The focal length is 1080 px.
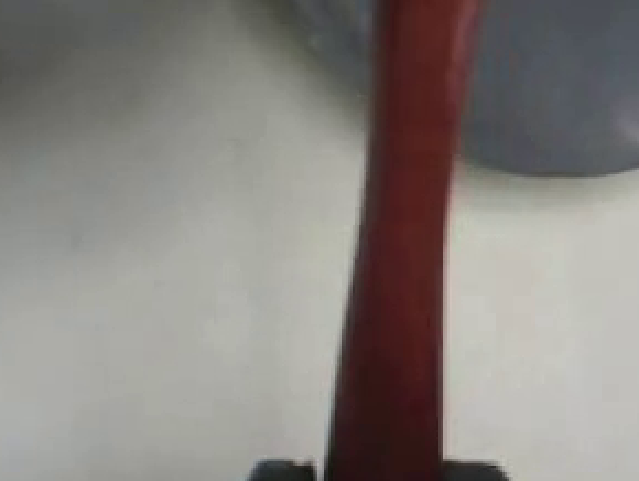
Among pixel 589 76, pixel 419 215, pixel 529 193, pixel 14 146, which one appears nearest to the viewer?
pixel 419 215

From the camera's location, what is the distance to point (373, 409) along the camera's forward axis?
0.105 meters

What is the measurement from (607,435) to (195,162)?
167mm

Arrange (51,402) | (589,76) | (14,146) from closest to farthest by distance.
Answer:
(14,146) < (51,402) < (589,76)

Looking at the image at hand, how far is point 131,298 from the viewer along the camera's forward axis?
194 mm

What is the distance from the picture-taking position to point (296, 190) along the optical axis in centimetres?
20.3

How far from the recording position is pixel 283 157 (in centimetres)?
19.8

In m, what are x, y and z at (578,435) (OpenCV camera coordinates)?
(0.071, 0.053, 0.294)

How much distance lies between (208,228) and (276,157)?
0.018 m

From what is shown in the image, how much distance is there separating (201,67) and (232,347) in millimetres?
58

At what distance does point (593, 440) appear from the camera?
29.9cm

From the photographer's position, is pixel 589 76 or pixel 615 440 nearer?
pixel 589 76

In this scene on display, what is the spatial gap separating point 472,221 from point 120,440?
86 millimetres

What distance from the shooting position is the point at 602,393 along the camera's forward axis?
292mm

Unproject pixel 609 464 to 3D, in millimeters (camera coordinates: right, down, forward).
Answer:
(84, 65, 309)

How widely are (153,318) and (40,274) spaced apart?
0.080 feet

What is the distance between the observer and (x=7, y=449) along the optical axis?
19.4 centimetres

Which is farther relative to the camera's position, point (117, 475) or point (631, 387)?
point (631, 387)

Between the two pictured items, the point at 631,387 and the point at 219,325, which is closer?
the point at 219,325

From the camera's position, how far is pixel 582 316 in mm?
271

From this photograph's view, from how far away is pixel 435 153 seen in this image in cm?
10.4

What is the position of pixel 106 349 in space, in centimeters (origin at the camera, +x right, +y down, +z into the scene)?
(-3.8, 1.9, 19.6)

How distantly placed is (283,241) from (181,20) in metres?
0.049
